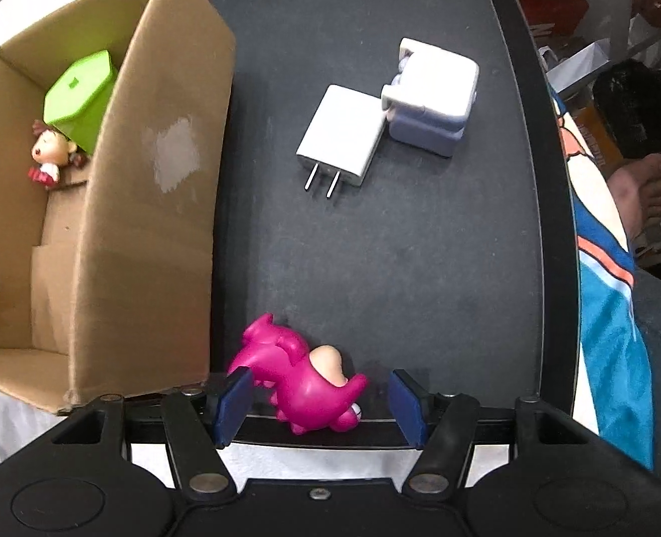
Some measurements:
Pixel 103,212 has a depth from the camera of 9.9cm.
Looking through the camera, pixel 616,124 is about 41.8cm away.
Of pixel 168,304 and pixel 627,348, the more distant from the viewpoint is pixel 627,348.
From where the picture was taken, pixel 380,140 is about 19.9cm away.
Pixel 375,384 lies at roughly 18.1cm from the camera.
